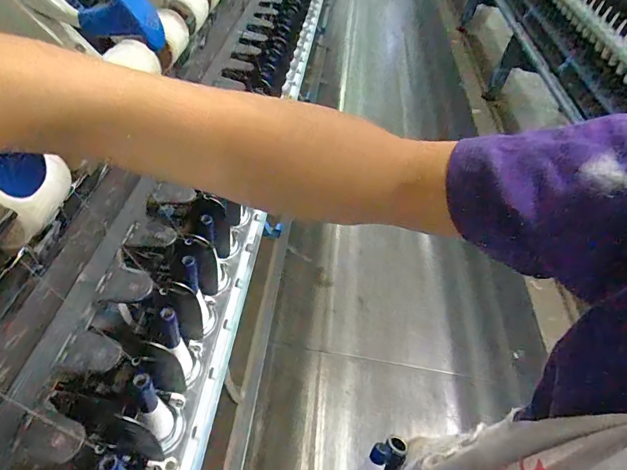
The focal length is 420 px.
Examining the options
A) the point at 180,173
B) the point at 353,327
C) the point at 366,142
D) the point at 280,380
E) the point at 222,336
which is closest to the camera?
the point at 180,173

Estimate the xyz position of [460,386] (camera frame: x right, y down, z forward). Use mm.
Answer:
(482, 500, 1414)

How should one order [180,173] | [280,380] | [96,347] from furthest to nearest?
[280,380]
[96,347]
[180,173]

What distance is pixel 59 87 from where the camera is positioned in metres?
0.13

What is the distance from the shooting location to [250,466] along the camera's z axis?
1142 millimetres

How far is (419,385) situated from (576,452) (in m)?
1.26

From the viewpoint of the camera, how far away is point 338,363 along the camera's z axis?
137.9 centimetres

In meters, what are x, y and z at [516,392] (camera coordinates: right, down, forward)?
(0.670, 0.522, 1.434)

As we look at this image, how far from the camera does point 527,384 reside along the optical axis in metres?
1.43

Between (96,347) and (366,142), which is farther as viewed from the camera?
(96,347)

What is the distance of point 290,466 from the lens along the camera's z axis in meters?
1.18

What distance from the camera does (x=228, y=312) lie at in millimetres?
568

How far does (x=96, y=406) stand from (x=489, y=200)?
1.181ft

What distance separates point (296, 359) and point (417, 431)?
0.42 m

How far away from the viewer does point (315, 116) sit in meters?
0.21

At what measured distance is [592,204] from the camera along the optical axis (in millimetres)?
210

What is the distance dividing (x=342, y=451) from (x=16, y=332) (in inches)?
41.92

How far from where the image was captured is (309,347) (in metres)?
1.44

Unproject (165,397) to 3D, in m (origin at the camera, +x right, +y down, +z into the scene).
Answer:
(-0.170, 0.187, 0.470)

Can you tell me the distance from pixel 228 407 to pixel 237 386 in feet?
0.23

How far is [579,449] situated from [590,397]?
0.05 m

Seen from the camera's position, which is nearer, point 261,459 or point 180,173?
point 180,173
